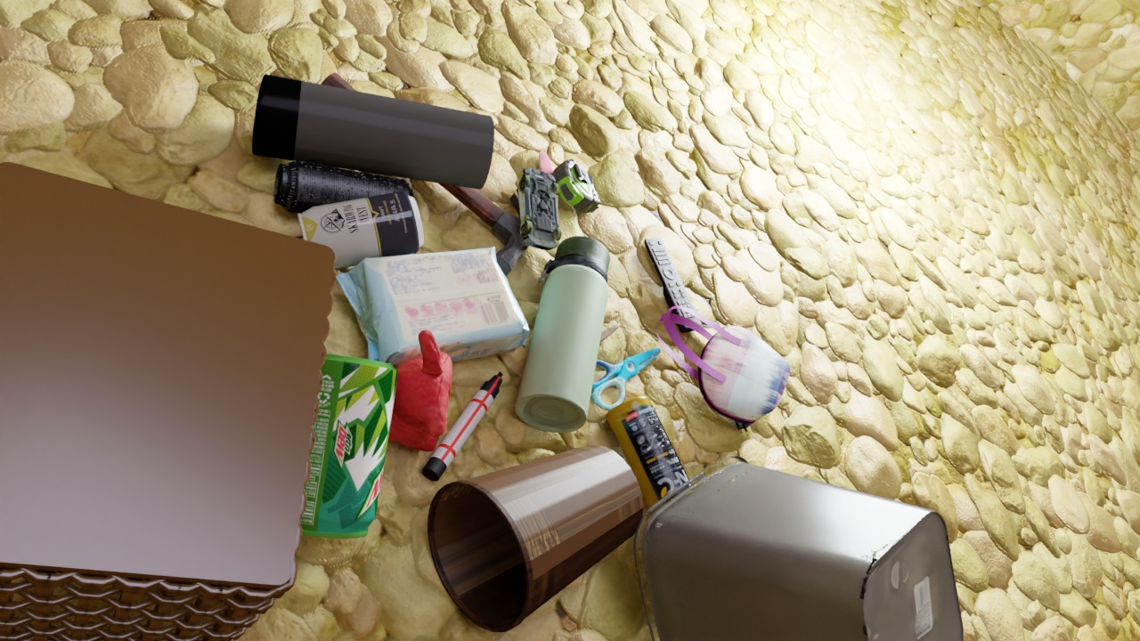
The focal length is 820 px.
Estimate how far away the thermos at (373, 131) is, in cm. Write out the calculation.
Edge pixels: (254, 113), (492, 153)
Real size across the view ≈ 25.8 cm
Size in pixels = √((492 − 254)² + (153 − 113)²) = 241 px
Distance = focal length × real size / size in pixels = 820 × 25.8 / 241 = 87.8 cm
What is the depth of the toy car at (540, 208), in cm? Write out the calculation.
Edge pixels: (535, 168), (540, 249)
Real size across the view ≈ 9.5 cm
Size in pixels = √((540 − 535)² + (249 − 168)²) = 81 px
Distance = focal length × real size / size in pixels = 820 × 9.5 / 81 = 96.2 cm
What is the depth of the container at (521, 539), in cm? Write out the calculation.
Edge pixels: (434, 567), (642, 510)
Real size across the view ≈ 19.9 cm
Size in pixels = √((642 − 434)² + (567 − 510)²) = 216 px
Distance = focal length × real size / size in pixels = 820 × 19.9 / 216 = 75.5 cm
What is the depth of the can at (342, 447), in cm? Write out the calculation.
Edge pixels: (362, 358), (336, 538)
Real size across the view ≈ 15.2 cm
Size in pixels = √((362 − 336)² + (538 − 358)²) = 182 px
Distance = focal length × real size / size in pixels = 820 × 15.2 / 182 = 68.5 cm
